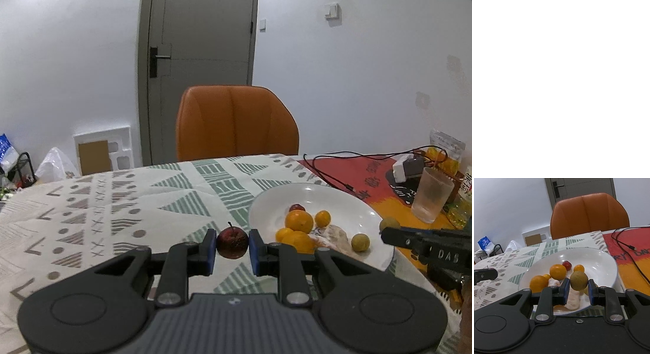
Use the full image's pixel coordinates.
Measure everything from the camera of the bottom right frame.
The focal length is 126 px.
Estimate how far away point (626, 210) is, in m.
1.38
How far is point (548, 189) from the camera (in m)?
1.49
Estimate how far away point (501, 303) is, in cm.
6.5
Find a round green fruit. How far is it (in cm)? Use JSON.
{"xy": [578, 280], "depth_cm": 13.1}
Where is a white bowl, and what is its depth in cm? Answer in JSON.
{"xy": [603, 256], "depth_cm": 27.7}
